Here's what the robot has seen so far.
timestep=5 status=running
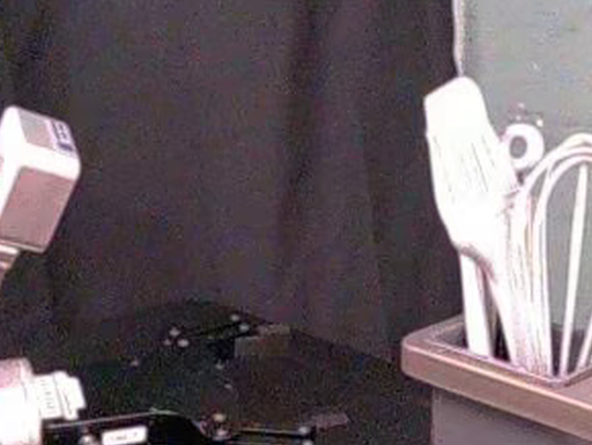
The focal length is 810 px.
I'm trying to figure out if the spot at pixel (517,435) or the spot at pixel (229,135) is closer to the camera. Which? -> The spot at pixel (517,435)
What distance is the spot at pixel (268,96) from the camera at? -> Approximately 89.3 centimetres
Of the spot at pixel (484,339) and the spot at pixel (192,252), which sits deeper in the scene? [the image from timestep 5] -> The spot at pixel (192,252)
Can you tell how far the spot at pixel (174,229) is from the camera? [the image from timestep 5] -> Approximately 88.3 centimetres
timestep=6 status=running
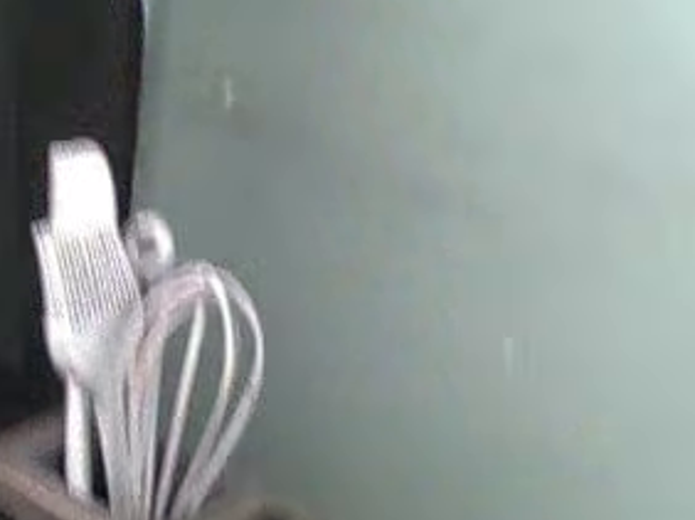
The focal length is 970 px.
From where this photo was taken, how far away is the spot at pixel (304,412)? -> Approximately 95.7 centimetres
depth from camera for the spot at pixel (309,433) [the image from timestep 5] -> Approximately 38.9 centimetres
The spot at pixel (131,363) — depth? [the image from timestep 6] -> Approximately 30.9 centimetres
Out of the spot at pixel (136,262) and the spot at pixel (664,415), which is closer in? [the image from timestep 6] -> The spot at pixel (136,262)
